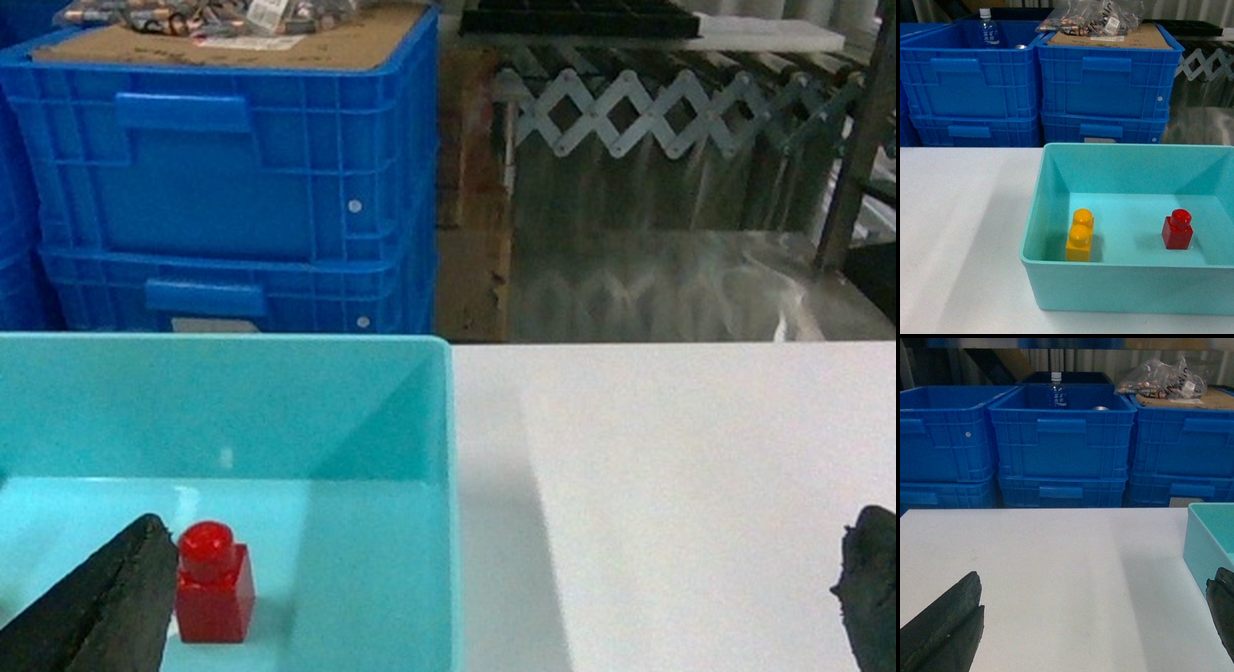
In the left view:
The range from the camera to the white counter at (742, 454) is 54cm.
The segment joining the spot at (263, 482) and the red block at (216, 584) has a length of 12cm.
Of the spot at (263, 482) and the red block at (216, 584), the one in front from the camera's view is the red block at (216, 584).
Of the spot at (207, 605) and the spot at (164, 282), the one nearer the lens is the spot at (207, 605).
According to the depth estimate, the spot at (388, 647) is 38cm from the camera.
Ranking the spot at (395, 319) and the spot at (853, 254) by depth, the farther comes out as the spot at (853, 254).
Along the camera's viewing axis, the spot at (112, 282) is 69cm out.
